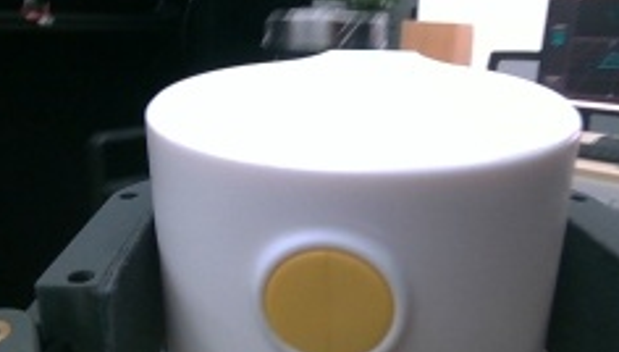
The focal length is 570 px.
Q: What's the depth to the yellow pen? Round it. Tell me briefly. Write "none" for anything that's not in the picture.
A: none
Q: how far away is the spot at (339,306) from the camera in this shot
Round it. Use a full sentence.
A: In this image, the depth of the spot at (339,306) is roughly 0.07 m.
Q: In this photo, does the spot at (302,279) lie less than 0.04 m from the point the shot was taken from? Write 1 for yes and 0 for no.
A: 0
Q: Judge whether the yellow button lies more than 0.1 m away from the camera. Write 1 for yes and 0 for no. Write "none" for anything that's not in the picture.
A: 0
